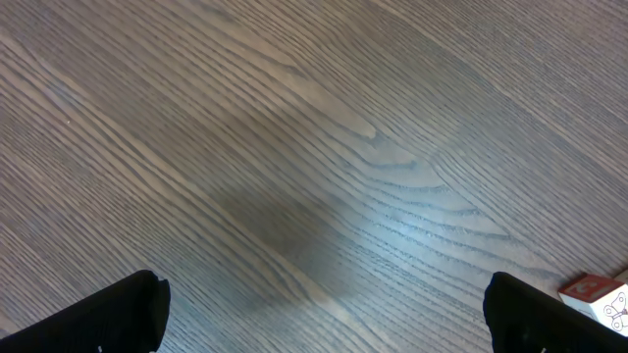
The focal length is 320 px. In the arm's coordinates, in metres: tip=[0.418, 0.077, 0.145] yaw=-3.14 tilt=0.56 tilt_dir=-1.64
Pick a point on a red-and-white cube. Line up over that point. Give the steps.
Red-and-white cube: pixel (594, 294)
Where the gripper would land: (303, 240)
Error right in the picture ≈ 0.206 m
Error up in the picture ≈ -0.034 m
Picture right, in the arm's axes = (cos(yaw), sin(yaw)) = (cos(-3.14), sin(-3.14)) = (-1.000, -0.002)
Picture up, in the arm's axes = (-sin(yaw), cos(yaw)) = (0.002, -1.000)
Move = error right × picture right + error up × picture up = 0.206 × (-1.000, -0.002) + (-0.034) × (0.002, -1.000) = (-0.206, 0.034) m
Target = tip + move = (0.418, 0.077) + (-0.206, 0.034) = (0.212, 0.111) m
Length of the move = √((-0.206)² + 0.034²) = 0.209 m
Already lined up (within 0.02 m)? 0.209 ≥ 0.02, so no
